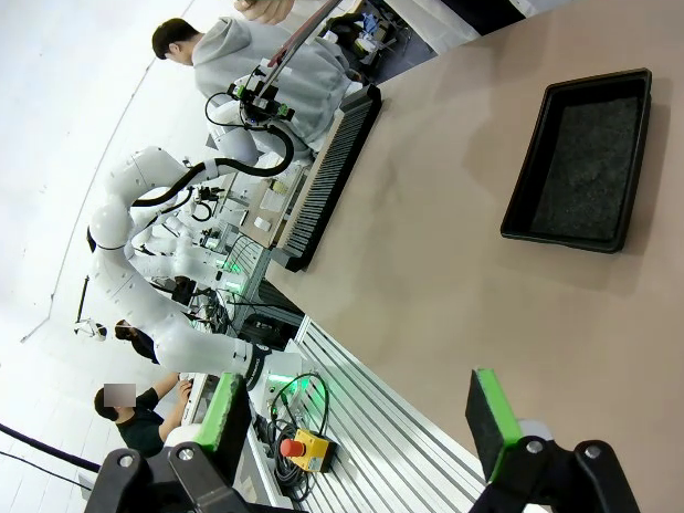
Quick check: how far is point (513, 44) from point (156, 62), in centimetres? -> 504.4cm
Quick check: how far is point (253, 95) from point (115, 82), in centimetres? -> 461.2cm
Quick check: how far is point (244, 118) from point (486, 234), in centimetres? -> 63.3cm
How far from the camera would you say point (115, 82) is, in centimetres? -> 410.4cm
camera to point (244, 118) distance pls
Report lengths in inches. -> 33.3in
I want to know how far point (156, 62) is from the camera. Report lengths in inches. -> 167.5in
